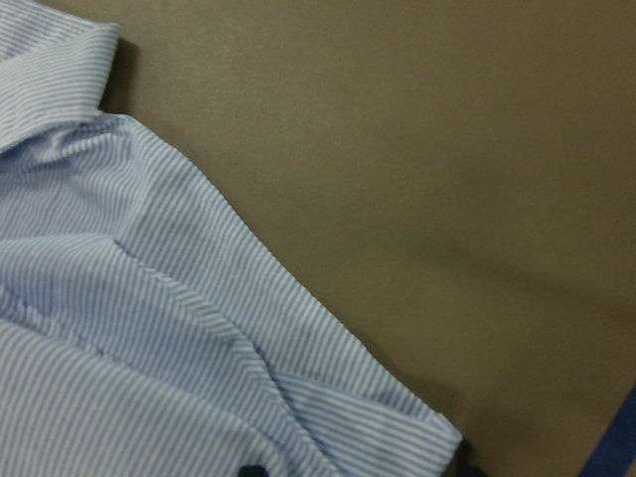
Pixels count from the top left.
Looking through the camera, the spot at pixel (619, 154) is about 147 mm away.
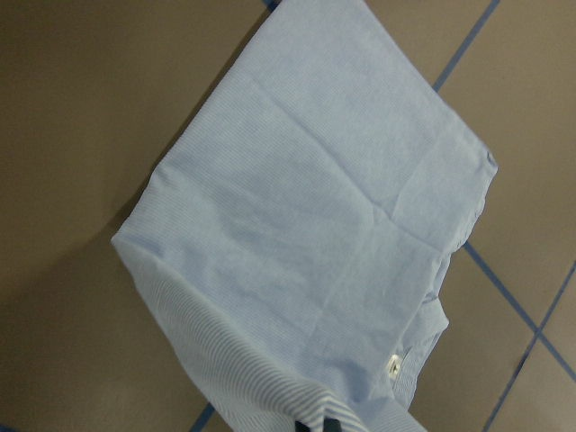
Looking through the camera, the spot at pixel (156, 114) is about 338 mm away.
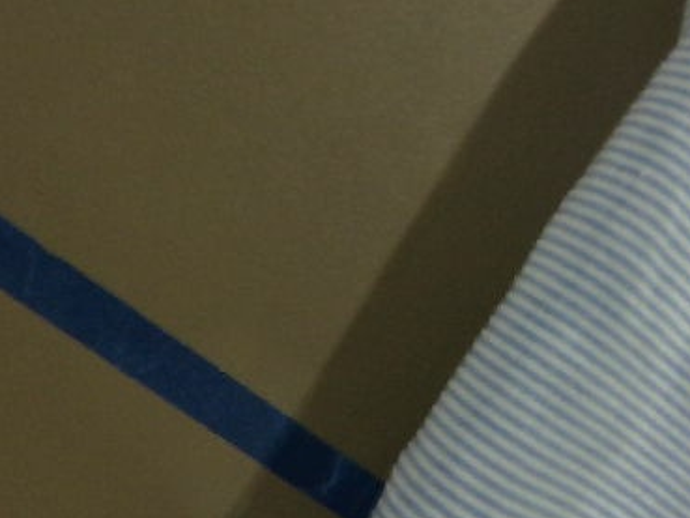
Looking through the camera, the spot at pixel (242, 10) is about 147 mm away.
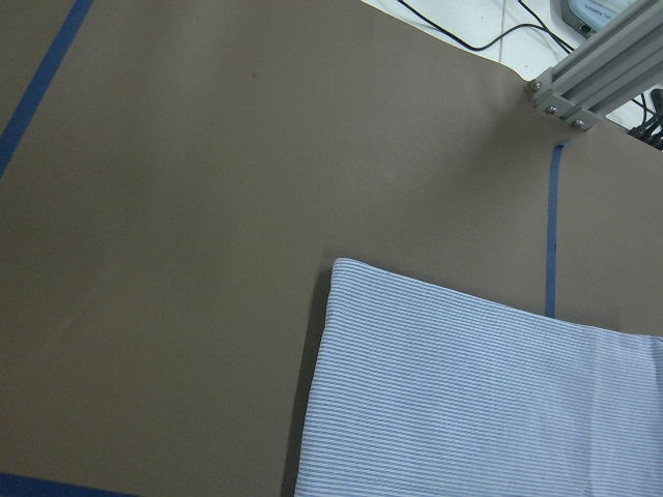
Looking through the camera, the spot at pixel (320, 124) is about 362 mm away.
